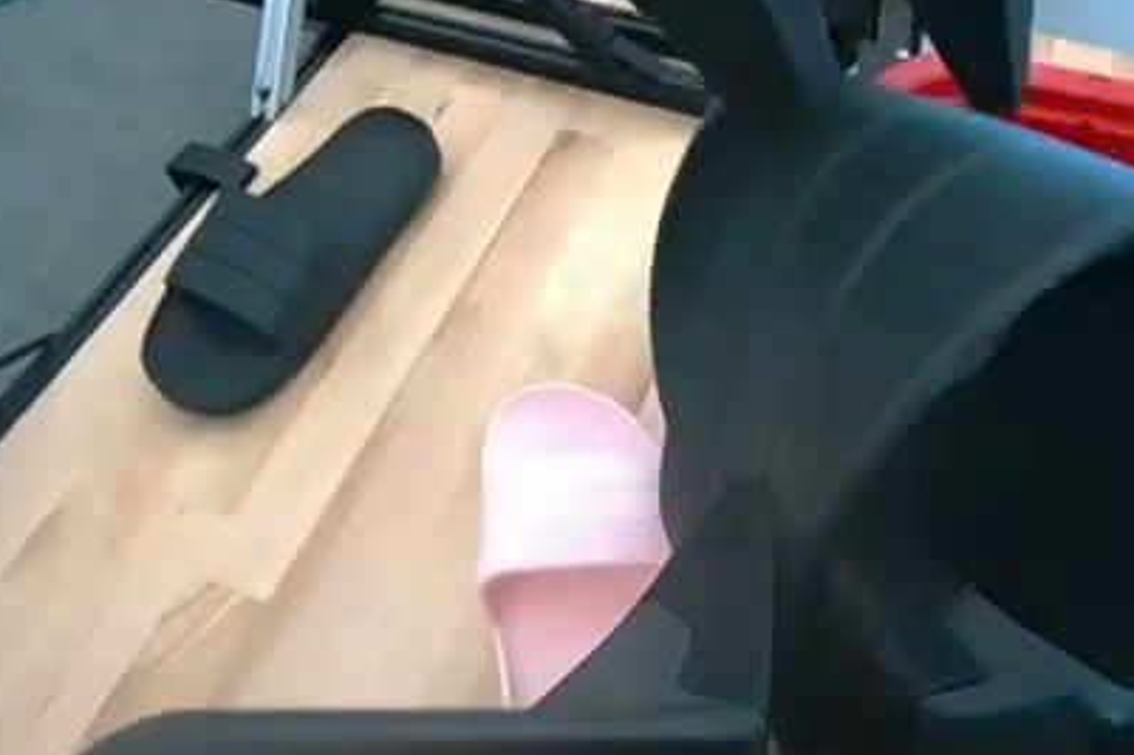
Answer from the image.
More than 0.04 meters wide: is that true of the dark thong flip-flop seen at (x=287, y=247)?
yes

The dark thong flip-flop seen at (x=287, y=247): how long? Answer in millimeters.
232 millimeters

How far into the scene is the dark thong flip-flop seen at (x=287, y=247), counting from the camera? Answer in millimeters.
531 millimeters

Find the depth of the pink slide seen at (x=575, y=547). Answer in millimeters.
423 millimeters

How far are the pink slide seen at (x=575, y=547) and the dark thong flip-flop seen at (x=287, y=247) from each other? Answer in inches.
10.2 inches

